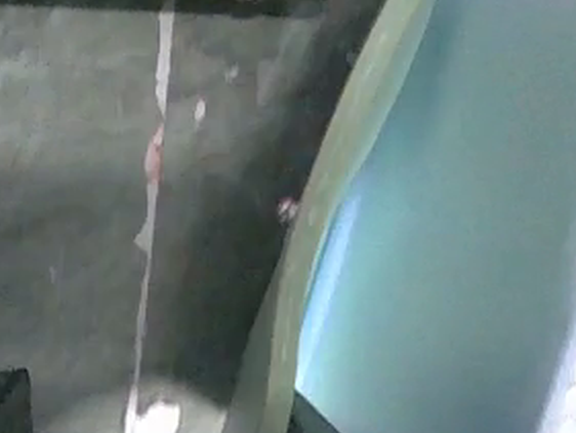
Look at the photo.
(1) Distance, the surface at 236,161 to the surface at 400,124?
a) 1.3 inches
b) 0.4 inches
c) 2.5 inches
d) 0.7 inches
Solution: a
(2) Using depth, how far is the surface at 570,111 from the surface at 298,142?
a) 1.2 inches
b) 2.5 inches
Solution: b
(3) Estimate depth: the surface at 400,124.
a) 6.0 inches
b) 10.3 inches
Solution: a
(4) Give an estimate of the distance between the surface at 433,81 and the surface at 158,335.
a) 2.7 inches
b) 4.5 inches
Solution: a
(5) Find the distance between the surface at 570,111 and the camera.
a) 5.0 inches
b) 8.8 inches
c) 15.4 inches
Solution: a
